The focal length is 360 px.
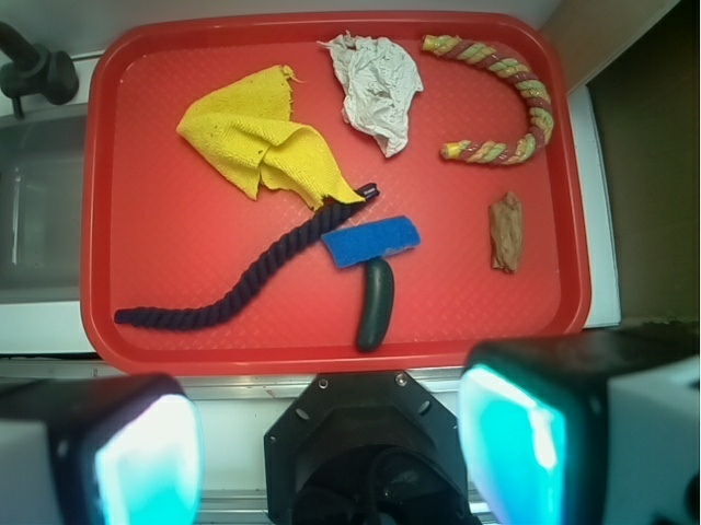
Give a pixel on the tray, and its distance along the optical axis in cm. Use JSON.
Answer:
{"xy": [131, 164], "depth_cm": 30.5}

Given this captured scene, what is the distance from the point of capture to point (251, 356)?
0.284 metres

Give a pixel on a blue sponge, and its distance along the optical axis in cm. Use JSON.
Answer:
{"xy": [370, 241], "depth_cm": 28.9}

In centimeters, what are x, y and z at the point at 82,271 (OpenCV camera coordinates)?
(-20.3, 0.3, 28.2)

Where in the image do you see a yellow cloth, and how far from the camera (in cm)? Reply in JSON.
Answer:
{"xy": [263, 142], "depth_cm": 29.0}

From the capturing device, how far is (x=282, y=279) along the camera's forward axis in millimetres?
297

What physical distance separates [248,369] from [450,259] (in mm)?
187

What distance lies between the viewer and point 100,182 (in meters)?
0.294

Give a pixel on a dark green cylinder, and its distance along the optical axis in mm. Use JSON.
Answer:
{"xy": [375, 306], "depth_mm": 280}

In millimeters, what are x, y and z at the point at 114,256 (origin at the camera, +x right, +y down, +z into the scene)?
(-184, -9, 298)

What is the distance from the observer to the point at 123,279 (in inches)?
11.68

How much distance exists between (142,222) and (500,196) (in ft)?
1.007

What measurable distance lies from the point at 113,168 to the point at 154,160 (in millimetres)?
38

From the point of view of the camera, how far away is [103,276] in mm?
292

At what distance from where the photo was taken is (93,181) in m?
0.289

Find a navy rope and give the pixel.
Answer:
(241, 284)

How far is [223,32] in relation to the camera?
1.004 feet

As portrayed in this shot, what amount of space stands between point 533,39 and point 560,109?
0.068 meters

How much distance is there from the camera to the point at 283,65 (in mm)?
315

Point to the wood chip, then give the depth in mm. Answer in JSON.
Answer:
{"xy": [506, 231], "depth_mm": 299}
